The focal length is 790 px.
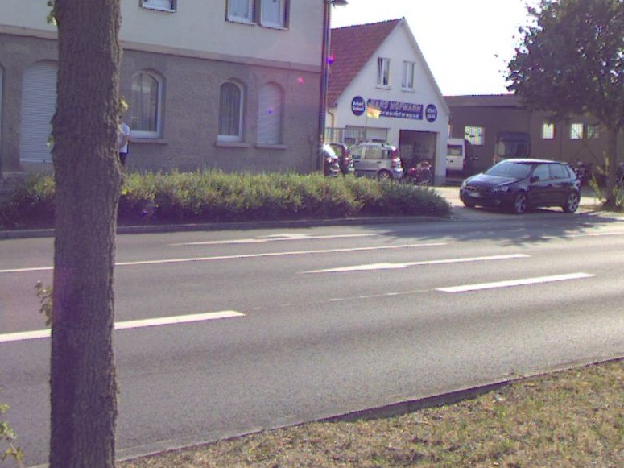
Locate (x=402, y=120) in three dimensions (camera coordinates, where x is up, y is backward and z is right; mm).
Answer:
(5487, -40370, 4466)

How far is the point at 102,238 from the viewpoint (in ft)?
7.41

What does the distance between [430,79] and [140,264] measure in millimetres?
33218

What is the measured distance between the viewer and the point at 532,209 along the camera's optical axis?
22.9 metres

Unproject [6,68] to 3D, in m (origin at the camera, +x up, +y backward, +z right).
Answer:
(3.41, -16.18, -6.58)

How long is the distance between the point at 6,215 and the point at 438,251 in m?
7.37

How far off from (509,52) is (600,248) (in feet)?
44.9

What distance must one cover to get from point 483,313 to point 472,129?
53085mm

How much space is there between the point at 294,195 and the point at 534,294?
344 inches

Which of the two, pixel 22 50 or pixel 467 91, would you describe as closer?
pixel 22 50

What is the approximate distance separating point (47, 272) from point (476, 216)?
13.0 metres

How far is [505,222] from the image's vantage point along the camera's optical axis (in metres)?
18.5

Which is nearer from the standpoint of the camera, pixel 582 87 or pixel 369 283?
pixel 369 283

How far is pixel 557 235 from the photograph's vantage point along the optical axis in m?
16.1

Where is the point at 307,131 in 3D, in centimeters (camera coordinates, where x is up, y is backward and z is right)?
(274, -2218, -17)

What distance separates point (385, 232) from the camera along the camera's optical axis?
15.4 metres

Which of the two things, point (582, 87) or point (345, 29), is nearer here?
point (582, 87)

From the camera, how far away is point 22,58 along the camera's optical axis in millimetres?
16358

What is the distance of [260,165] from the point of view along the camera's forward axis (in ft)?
69.5

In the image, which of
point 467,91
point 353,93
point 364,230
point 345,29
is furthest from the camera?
point 467,91

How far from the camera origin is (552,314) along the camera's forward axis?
316 inches

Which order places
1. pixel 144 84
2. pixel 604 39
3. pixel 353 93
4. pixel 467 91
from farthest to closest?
1. pixel 467 91
2. pixel 353 93
3. pixel 604 39
4. pixel 144 84

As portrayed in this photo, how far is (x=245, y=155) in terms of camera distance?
20.9m
